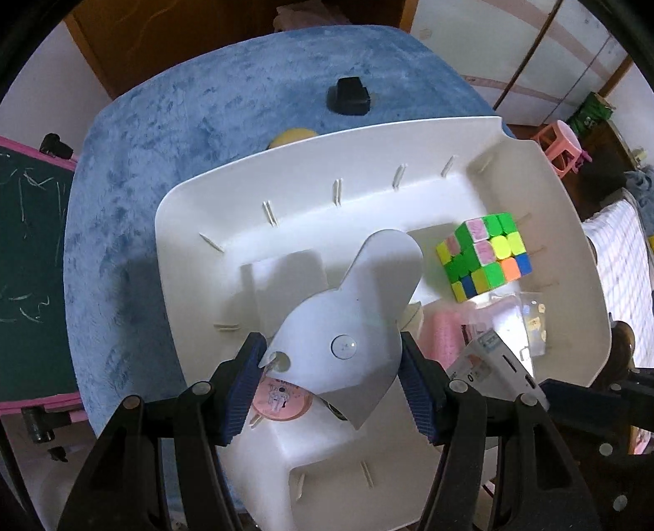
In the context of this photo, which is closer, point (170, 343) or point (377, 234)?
point (377, 234)

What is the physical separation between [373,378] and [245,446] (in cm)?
9.9

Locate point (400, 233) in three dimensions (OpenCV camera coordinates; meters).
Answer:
(0.030, -0.013, 0.102)

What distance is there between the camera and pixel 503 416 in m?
0.06

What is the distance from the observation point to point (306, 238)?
0.21 meters

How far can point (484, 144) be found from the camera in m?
0.19

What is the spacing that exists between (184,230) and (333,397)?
13.6 centimetres

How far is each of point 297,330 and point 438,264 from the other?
0.16m

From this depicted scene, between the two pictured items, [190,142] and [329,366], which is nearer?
[329,366]

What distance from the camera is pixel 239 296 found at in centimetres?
19.6

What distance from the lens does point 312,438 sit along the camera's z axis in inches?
6.62

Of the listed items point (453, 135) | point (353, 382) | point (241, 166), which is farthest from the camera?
point (453, 135)

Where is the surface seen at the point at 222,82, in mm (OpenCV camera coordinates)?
(-147, -260, 269)

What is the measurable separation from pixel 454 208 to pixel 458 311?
0.328 feet

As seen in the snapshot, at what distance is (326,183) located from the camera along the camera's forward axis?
0.19m

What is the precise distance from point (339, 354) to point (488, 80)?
4.476ft

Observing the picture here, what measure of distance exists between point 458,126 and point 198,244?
0.22m

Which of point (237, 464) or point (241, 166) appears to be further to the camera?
point (241, 166)

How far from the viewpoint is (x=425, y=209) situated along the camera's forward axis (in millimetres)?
221

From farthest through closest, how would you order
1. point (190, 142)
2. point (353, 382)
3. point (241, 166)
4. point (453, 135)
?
point (190, 142) → point (453, 135) → point (241, 166) → point (353, 382)

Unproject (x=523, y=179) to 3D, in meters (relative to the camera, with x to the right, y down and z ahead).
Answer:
(0.190, -0.084, 0.182)

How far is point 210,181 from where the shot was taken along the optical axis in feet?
0.45

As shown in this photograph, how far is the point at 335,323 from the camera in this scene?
96 millimetres
